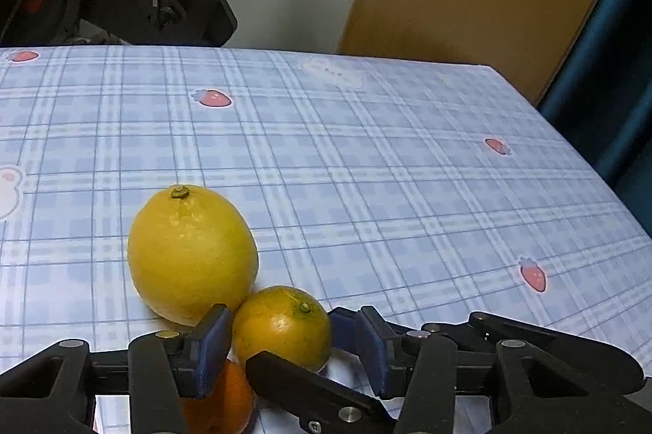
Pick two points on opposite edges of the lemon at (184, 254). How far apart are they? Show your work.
True size ≈ 5.2 cm
Opposite edges: (131, 274), (250, 231)
Size in the image = √((250 - 131)² + (274 - 231)²) = 127 px
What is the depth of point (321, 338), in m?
0.16
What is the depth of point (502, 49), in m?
0.54
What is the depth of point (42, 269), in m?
0.19
